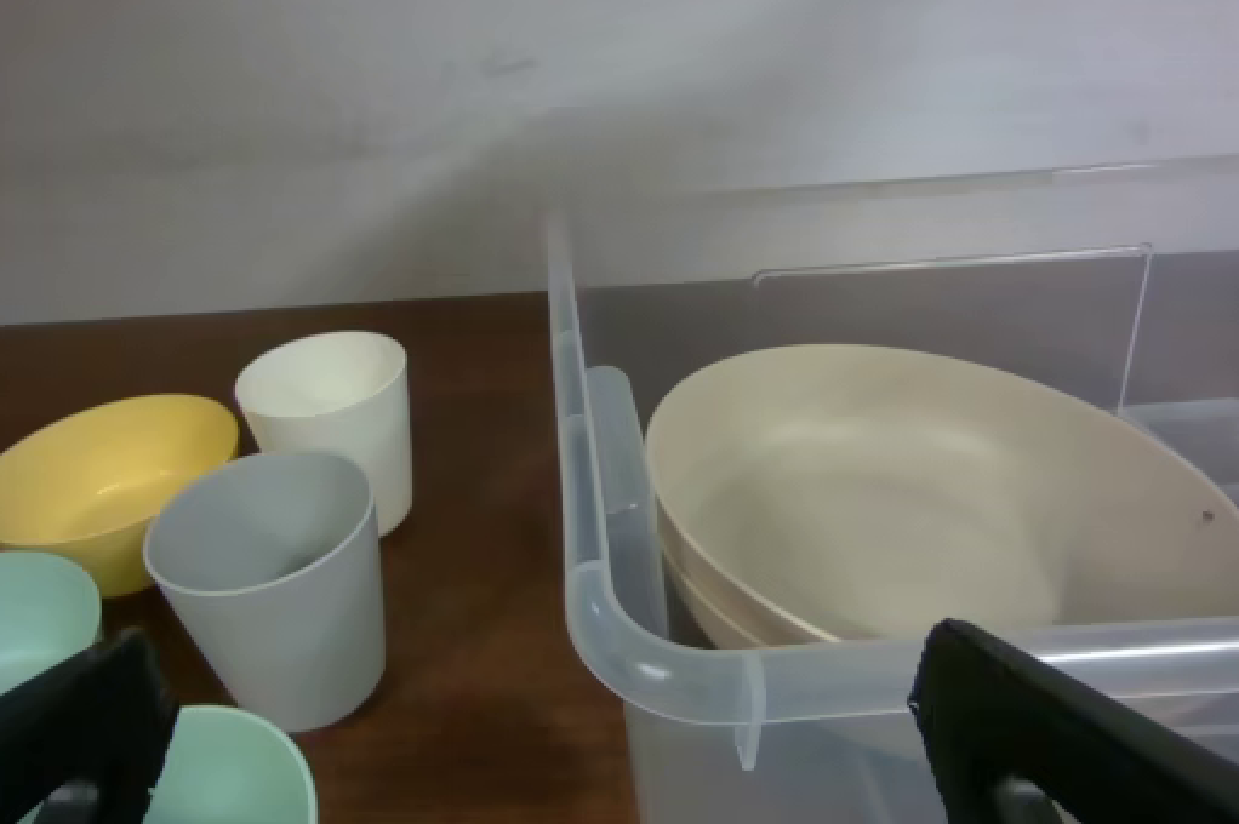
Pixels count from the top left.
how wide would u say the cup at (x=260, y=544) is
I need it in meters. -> The cup at (x=260, y=544): about 0.066 meters.
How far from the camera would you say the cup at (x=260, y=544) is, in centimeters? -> The depth is 29.9 centimeters.
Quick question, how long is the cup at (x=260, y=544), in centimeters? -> 10.1 centimeters end to end.
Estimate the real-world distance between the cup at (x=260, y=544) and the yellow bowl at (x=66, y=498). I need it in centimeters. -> They're about 16.8 centimeters apart.
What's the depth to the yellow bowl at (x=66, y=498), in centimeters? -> Close to 39.7 centimeters.
